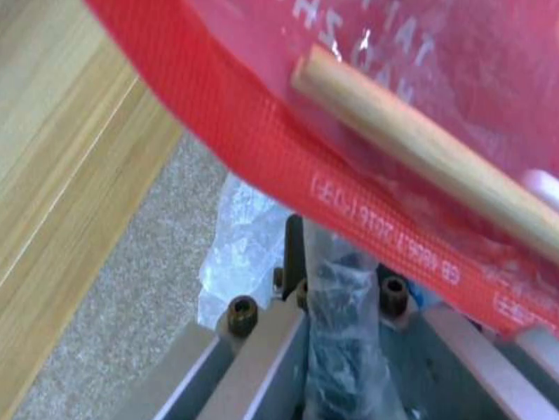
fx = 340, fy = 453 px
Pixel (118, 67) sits 35.2cm from the camera.
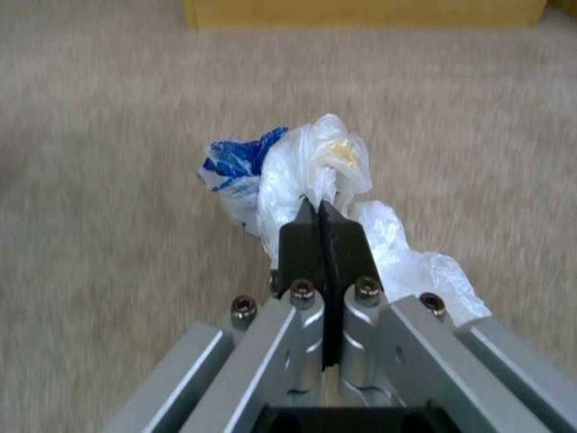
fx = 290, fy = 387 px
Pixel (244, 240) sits 24.8cm from the camera.
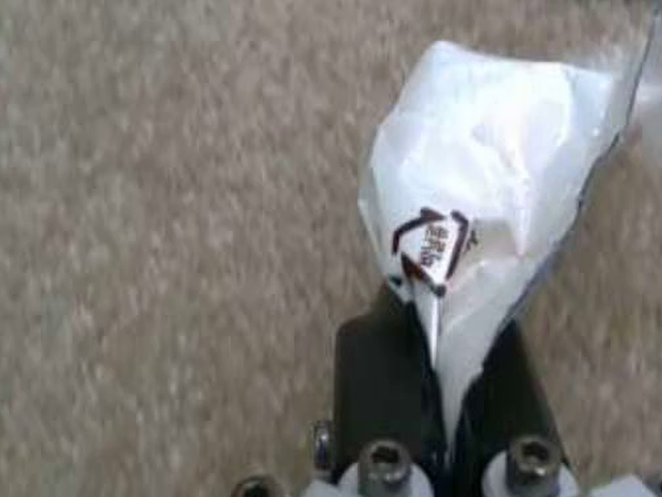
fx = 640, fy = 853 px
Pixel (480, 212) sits 12.2cm from the camera.
